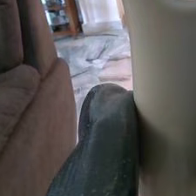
Looking through the camera, the broom handle at [173, 97] is about 7.6 centimeters away.
The 3D distance between the broom handle at [173, 97] and pixel [25, 72] comes to 91.4 centimeters.
Seen from the camera, pixel [140, 94] lies at a depth of 8.1 centimeters.
The image puts pixel [25, 72] at a depth of 96.4 centimeters.
Checking pixel [151, 172] against pixel [36, 152], the farther from the camera turns out to be pixel [36, 152].
The distance between the lens and pixel [52, 94] is 104.5 centimeters.
